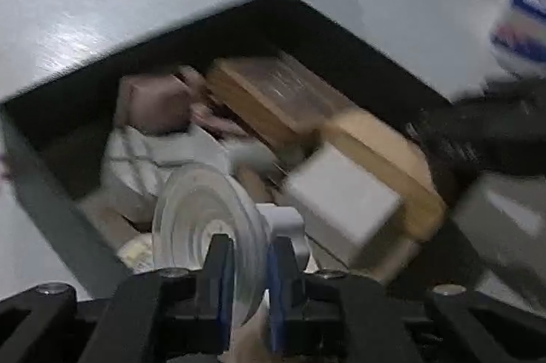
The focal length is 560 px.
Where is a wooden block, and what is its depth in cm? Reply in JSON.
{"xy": [362, 136], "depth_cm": 30.1}
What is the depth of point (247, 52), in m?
0.358
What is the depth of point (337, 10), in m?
0.468
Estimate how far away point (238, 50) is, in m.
0.353
